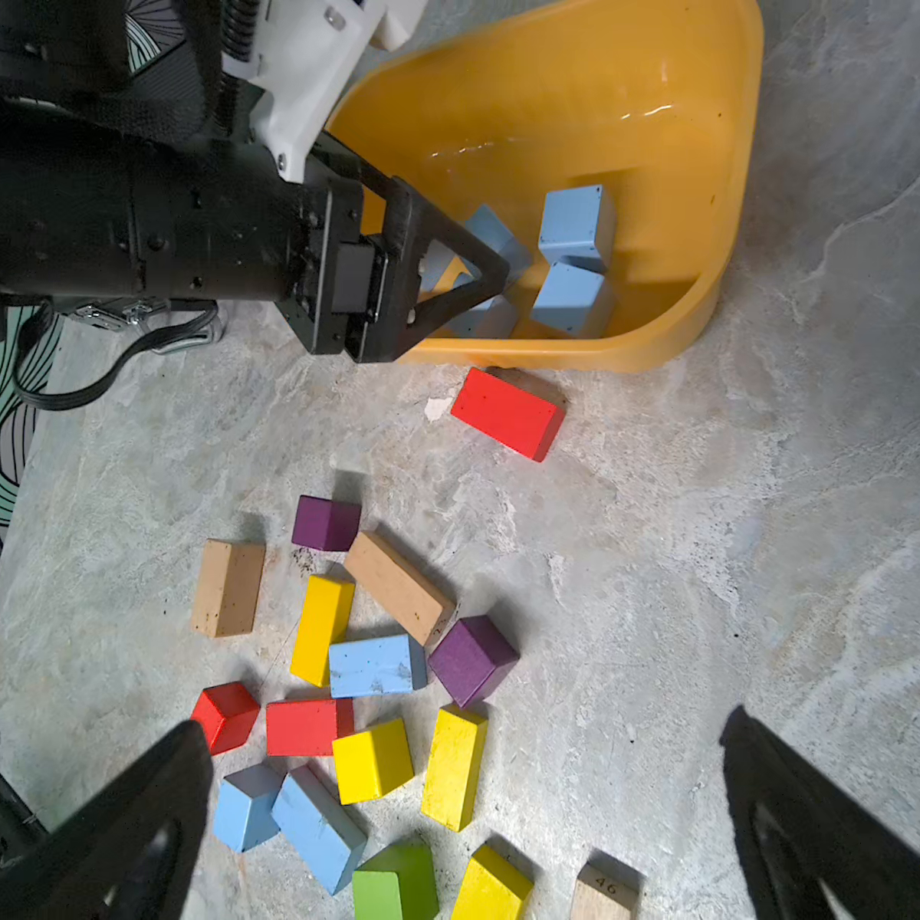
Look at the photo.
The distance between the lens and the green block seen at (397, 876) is 257mm.
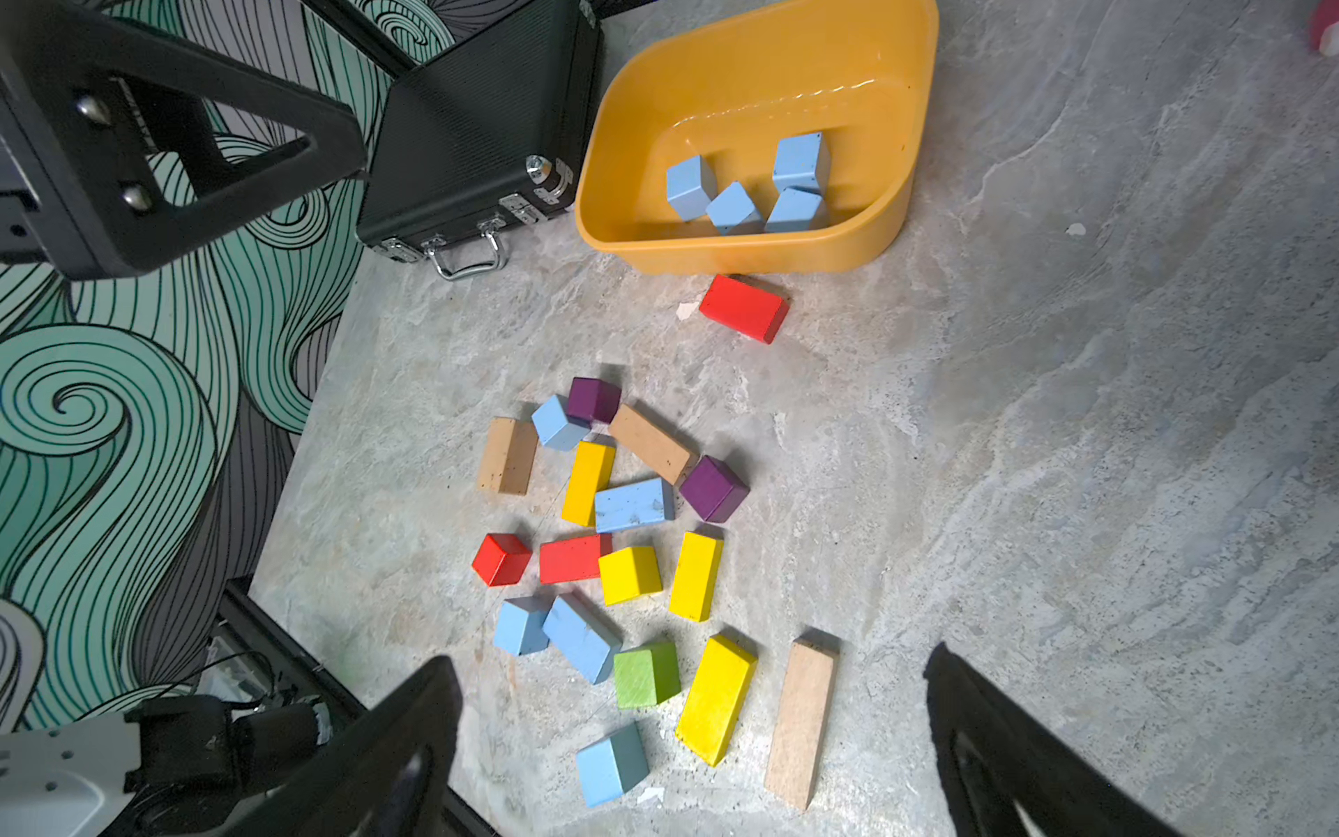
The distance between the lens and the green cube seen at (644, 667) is 298mm.
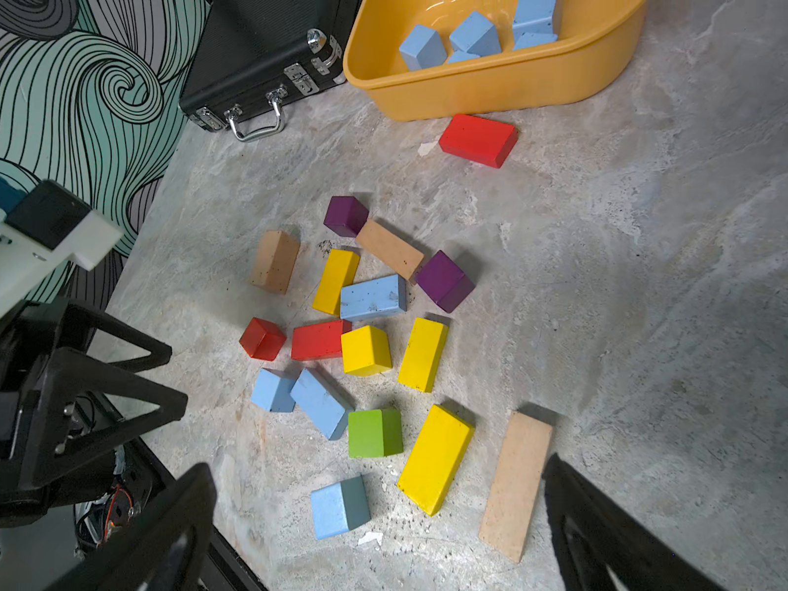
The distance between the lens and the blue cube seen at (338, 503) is 240mm.
